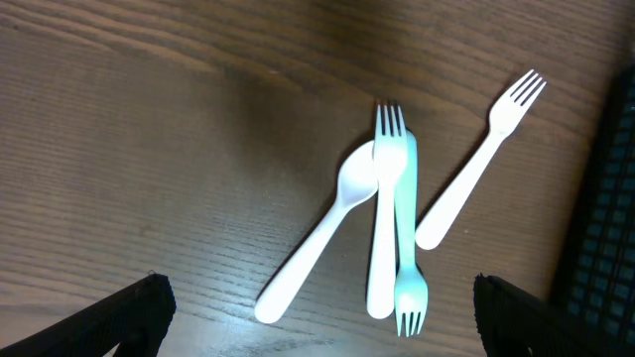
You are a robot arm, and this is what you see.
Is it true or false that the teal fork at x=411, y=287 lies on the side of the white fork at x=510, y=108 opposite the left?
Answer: false
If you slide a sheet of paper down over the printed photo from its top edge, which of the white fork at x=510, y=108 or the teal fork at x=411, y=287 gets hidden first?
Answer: the white fork
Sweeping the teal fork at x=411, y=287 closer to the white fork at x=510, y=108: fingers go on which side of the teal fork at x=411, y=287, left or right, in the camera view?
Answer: left
